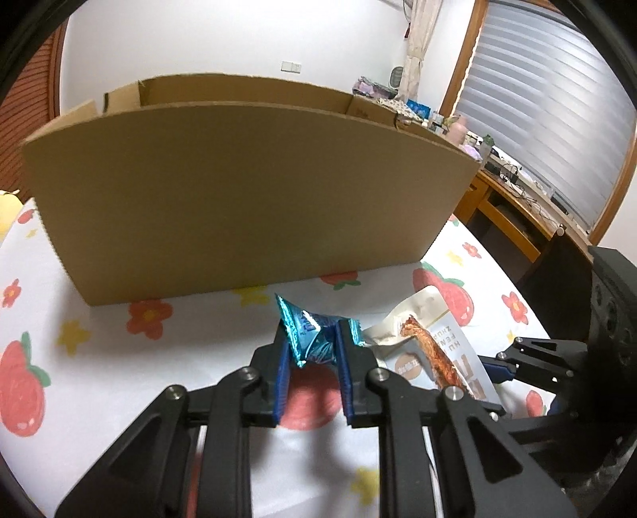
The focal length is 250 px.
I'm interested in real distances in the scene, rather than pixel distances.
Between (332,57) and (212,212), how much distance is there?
7.453ft

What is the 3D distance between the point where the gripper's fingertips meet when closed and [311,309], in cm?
4.1

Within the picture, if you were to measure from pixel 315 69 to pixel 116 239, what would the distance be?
2227 millimetres

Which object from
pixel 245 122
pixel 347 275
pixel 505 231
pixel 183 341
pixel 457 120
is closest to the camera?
pixel 245 122

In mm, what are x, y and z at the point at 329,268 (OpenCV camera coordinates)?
(10, 3, 189)

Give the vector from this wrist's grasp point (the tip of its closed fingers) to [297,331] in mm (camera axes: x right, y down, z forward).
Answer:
(-8, -4, -22)

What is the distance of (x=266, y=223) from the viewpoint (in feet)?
0.43

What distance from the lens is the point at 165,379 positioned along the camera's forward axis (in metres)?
0.11

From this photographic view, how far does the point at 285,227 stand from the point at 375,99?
2.11 meters

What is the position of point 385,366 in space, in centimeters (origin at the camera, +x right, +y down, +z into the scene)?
(4.5, 6.6, 14.4)

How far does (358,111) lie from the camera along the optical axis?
11.44 inches

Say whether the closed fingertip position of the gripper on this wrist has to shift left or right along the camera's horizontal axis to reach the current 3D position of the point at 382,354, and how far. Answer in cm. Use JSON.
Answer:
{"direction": "right", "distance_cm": 4.3}

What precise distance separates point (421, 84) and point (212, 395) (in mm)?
2388

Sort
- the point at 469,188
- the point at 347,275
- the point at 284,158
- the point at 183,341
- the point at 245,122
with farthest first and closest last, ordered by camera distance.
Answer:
the point at 469,188 > the point at 347,275 > the point at 183,341 > the point at 284,158 > the point at 245,122

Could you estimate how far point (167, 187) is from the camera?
90 mm

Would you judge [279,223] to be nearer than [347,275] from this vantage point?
Yes

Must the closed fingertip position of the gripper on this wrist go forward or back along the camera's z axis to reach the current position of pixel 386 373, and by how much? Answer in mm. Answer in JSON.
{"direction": "back", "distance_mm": 52}

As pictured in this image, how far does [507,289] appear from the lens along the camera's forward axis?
264 millimetres

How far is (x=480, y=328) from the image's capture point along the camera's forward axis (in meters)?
0.20

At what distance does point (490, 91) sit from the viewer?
3.611 ft

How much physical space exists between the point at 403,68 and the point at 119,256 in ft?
7.56

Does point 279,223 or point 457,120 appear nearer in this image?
point 279,223

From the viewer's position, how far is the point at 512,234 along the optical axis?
3.039 ft

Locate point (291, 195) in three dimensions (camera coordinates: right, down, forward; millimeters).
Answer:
(-13, -35, 122)

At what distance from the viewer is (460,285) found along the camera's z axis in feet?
0.78

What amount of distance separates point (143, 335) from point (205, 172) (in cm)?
10.7

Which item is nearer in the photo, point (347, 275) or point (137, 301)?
point (137, 301)
